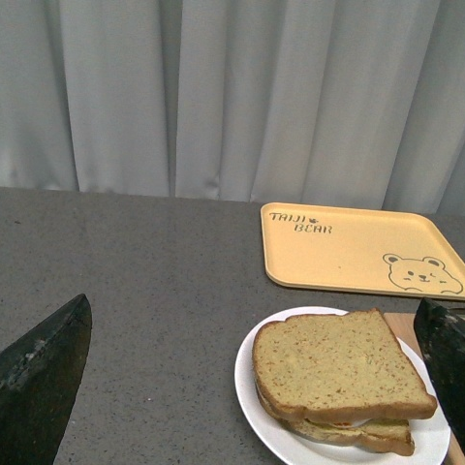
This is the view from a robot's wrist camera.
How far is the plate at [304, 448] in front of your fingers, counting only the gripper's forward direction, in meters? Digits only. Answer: 0.118
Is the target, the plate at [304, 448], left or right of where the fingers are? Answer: right
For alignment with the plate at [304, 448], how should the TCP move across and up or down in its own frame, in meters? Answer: 0.068 right and 0.257 down
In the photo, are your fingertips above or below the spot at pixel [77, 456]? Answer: above
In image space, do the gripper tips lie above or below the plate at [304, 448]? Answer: above
